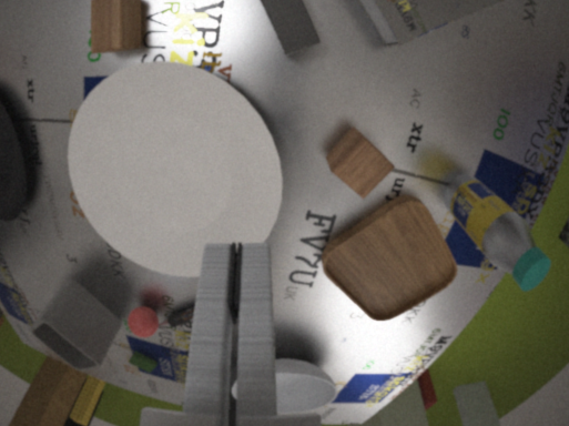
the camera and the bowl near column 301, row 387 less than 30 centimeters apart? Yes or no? No.
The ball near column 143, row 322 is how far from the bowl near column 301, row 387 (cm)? About 28.6 centimeters.
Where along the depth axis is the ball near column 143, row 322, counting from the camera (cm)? 30.9 centimeters.
